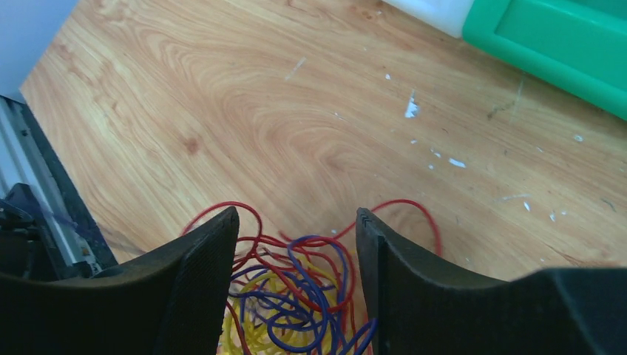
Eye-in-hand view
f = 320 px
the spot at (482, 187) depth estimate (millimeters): 163
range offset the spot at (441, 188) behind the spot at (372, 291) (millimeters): 64
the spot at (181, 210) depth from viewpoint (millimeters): 247
